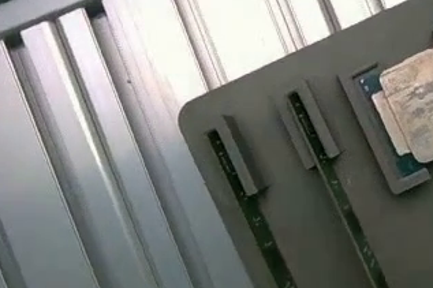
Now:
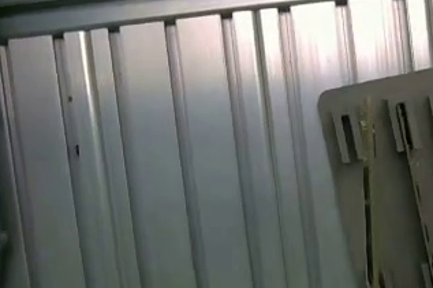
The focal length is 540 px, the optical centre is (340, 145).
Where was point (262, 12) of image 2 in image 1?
[64, 21]
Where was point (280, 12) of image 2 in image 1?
[90, 15]
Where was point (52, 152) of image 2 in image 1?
out of view
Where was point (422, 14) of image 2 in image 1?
out of view
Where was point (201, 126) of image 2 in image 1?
[15, 210]
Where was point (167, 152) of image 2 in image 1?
out of view
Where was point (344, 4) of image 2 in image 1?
out of view
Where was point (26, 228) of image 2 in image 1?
out of view
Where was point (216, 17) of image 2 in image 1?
out of view
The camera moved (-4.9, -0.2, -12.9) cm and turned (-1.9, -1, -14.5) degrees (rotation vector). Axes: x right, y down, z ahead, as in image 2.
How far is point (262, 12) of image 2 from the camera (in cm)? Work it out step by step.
Same point in image 1: (64, 21)
Lens distortion: small
With the camera's turn undone = (64, 21) rotated by (1.9, 1, 14.5) degrees = (115, -61)
Shift in x = 115 − 262 = -147 px
Pixels from centre = 115 − 340 = -225 px
Depth = (focal length × move right − pixels from centre × move ahead) / shift = (540 × (-4.9) − (-225) × (-12.9)) / (-147) = (-2646 − 2902.5) / (-147) = -5548.5 / (-147) = 37.7 cm
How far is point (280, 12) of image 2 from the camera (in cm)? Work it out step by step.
Same point in image 1: (90, 15)
Lens distortion: small
With the camera's turn undone = (90, 15) rotated by (1.9, 1, 14.5) degrees = (141, -61)
Shift in x = 141 − 280 = -139 px
Pixels from centre = 141 − 340 = -199 px
Depth = (focal length × move right − pixels from centre × move ahead) / shift = (540 × (-4.9) − (-199) × (-12.9)) / (-139) = (-2646 − 2567.1) / (-139) = -5213.1 / (-139) = 37.5 cm
